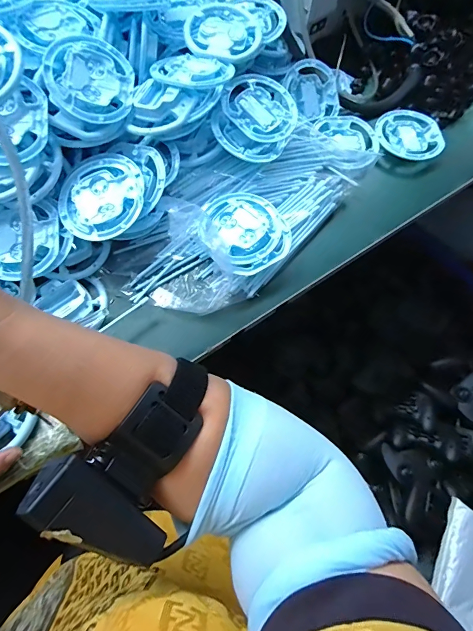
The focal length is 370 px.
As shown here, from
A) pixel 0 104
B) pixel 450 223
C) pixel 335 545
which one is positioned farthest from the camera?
pixel 450 223

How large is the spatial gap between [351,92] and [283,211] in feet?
1.005

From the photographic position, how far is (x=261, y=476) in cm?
20.2

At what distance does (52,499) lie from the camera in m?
0.173

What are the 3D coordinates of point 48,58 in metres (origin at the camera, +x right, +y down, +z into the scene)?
(-0.213, -0.292, 0.384)

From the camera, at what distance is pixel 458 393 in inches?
33.25

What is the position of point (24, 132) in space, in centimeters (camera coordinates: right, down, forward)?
(-23.6, -20.4, 38.1)

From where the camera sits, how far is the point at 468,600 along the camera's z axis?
26.87 inches

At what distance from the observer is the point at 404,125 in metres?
0.604

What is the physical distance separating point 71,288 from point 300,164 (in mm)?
364

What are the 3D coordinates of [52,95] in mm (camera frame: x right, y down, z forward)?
(-213, -254, 394)

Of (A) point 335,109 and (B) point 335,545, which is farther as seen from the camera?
(A) point 335,109

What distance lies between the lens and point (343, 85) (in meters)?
0.632

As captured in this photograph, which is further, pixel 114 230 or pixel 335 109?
pixel 335 109

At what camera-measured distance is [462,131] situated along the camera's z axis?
2.557 feet

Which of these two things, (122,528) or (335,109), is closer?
(122,528)

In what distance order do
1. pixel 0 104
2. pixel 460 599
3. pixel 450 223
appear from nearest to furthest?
pixel 0 104, pixel 460 599, pixel 450 223

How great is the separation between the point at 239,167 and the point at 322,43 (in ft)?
1.286

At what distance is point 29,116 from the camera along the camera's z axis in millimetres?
380

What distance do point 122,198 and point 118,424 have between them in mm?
316

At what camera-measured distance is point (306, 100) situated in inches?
22.58

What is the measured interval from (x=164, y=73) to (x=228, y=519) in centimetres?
49.2

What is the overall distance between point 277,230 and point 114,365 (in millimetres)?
334
